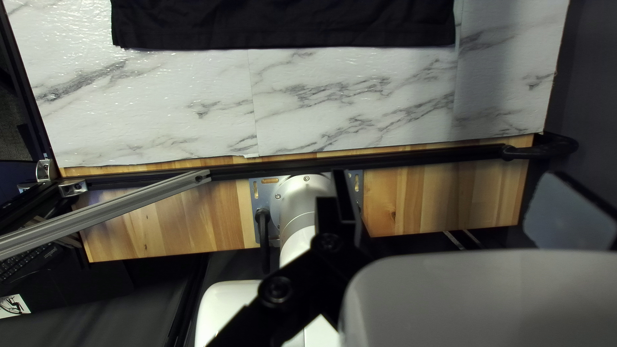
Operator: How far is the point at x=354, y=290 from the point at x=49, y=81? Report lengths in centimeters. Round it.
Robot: 56
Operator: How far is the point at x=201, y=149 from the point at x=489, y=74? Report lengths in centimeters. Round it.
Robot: 45
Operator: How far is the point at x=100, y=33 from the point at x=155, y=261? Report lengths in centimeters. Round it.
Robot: 75
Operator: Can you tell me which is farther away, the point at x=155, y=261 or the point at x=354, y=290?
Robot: point at x=155, y=261
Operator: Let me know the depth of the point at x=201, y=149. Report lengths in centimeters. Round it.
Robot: 52
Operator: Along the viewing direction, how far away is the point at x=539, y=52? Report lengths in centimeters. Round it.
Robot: 50
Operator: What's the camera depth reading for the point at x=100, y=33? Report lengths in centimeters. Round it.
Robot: 46
